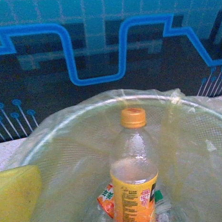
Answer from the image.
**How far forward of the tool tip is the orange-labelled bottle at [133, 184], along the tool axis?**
8.7 centimeters.

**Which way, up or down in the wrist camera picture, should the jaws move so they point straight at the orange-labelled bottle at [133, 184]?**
Down.

